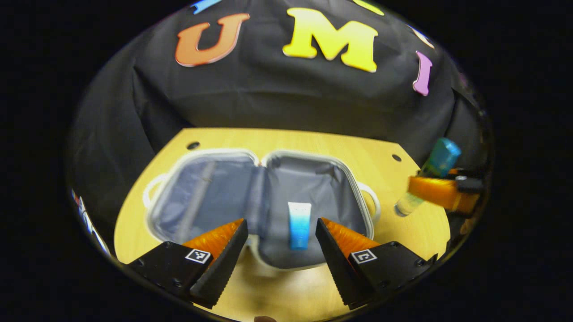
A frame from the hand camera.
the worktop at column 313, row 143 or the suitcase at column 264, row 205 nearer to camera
suitcase
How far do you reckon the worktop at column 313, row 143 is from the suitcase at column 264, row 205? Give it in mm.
336
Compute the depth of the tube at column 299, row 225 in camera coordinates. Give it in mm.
237
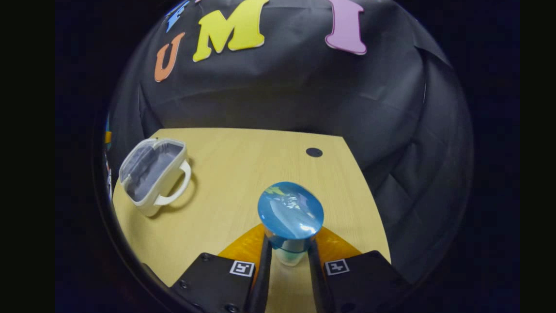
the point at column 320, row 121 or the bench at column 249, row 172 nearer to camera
bench at column 249, row 172
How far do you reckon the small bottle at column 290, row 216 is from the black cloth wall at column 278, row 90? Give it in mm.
569
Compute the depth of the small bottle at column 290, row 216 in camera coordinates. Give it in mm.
74
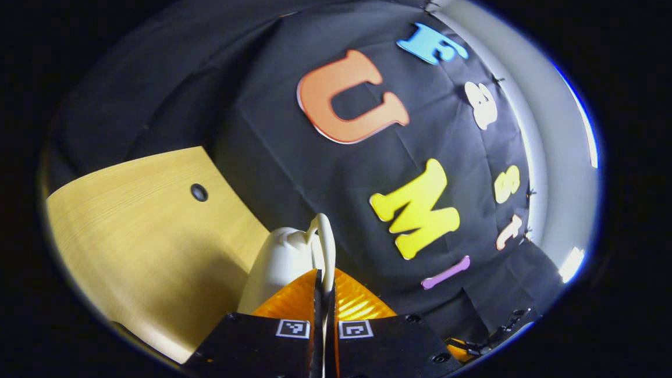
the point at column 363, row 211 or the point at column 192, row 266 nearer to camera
point at column 192, row 266
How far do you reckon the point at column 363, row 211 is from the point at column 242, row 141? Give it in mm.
440
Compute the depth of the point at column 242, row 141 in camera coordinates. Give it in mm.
472
